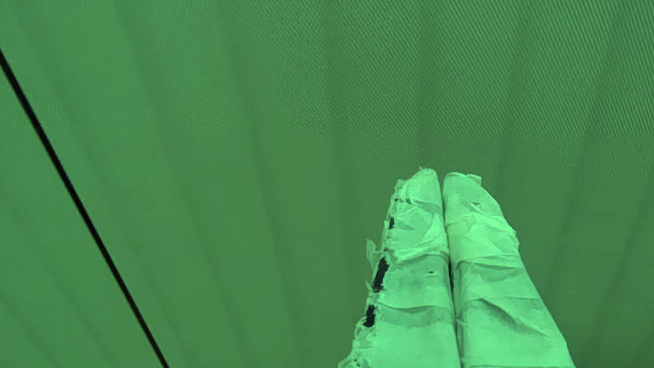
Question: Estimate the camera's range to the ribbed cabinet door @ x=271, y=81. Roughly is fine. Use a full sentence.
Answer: Judging by eye, the ribbed cabinet door @ x=271, y=81 is 28 cm from the camera.

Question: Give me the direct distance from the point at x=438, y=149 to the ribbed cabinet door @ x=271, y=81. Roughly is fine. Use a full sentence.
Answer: The distance of the point at x=438, y=149 from the ribbed cabinet door @ x=271, y=81 is about 9 cm.

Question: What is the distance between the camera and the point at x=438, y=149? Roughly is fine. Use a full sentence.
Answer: The point at x=438, y=149 sits 30 cm from the camera.

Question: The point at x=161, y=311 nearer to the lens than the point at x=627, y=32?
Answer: no

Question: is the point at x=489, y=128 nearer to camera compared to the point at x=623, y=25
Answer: no

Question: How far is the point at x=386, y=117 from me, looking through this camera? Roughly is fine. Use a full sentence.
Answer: The camera sees the point at x=386, y=117 at a depth of 29 cm.

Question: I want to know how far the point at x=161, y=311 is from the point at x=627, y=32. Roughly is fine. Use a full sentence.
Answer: From the point at x=161, y=311 to the point at x=627, y=32 it is 33 cm.

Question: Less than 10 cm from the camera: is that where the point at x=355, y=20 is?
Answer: no

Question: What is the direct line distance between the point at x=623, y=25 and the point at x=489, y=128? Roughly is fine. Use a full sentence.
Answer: A string stretched from the point at x=623, y=25 to the point at x=489, y=128 would measure 8 cm.

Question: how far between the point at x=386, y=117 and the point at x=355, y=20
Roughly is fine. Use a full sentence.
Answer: The distance separating the point at x=386, y=117 and the point at x=355, y=20 is roughly 5 cm.

